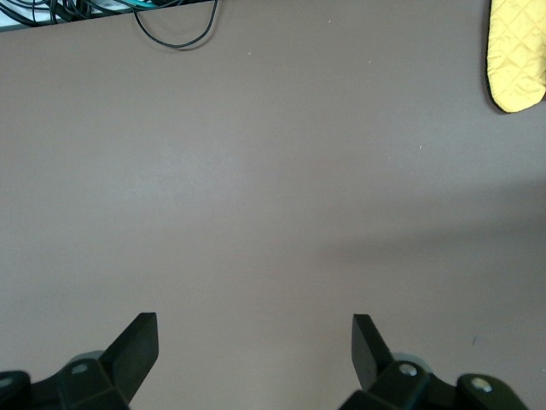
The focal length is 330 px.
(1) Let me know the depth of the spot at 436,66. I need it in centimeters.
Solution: Roughly 58.9 centimeters
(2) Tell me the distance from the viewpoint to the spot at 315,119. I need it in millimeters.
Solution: Roughly 606 millimeters
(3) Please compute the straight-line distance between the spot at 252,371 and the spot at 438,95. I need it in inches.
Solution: Roughly 24.6 inches
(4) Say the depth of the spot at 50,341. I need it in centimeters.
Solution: Roughly 66.2 centimeters
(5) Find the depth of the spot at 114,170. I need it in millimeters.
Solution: Roughly 632 millimeters
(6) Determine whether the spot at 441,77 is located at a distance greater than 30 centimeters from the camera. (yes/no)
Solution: Yes
